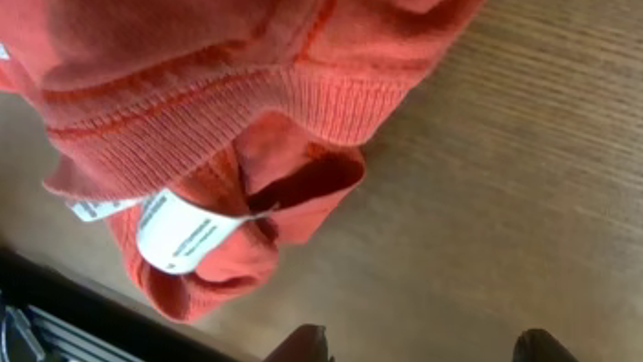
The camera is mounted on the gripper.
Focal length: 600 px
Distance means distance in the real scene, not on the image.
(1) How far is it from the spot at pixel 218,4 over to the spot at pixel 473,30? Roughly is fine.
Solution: about 0.06 m
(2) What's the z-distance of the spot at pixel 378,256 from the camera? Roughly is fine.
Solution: about 0.22 m
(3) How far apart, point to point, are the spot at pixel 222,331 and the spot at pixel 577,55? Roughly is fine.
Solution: about 0.25 m
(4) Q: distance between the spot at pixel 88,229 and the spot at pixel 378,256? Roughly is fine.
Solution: about 0.18 m
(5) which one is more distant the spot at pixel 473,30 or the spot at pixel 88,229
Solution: the spot at pixel 88,229
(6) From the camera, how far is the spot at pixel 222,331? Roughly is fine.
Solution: about 0.33 m
